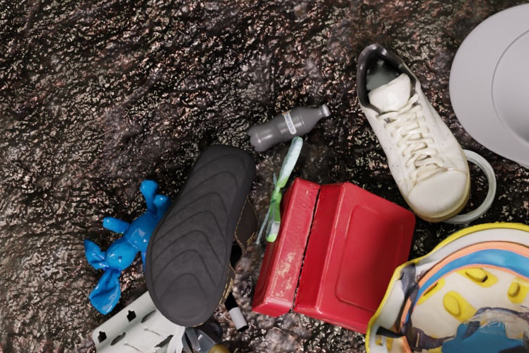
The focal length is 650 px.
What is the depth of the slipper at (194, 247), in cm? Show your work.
Opposite edges: (238, 147), (166, 318)
True size across the line of sight: about 23.1 cm
Apparent size = sqrt((238 - 166)^2 + (318 - 147)^2) = 186 px
Depth = focal length * true size / apparent size = 650 * 23.1 / 186 = 80.7 cm
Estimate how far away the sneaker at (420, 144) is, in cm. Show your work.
Opposite edges: (369, 45), (453, 215)
True size across the line of sight: about 22.6 cm
Apparent size = sqrt((453 - 369)^2 + (215 - 45)^2) = 190 px
Depth = focal length * true size / apparent size = 650 * 22.6 / 190 = 77.3 cm
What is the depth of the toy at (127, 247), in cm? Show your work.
Opposite edges: (157, 185), (89, 295)
True size across the line of sight: about 17.0 cm
Apparent size = sqrt((157 - 89)^2 + (295 - 185)^2) = 129 px
Depth = focal length * true size / apparent size = 650 * 17.0 / 129 = 85.7 cm
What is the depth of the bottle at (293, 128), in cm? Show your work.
Opposite edges: (250, 142), (329, 108)
True size across the line of sight: about 11.2 cm
Apparent size = sqrt((329 - 250)^2 + (142 - 108)^2) = 86 px
Depth = focal length * true size / apparent size = 650 * 11.2 / 86 = 84.7 cm
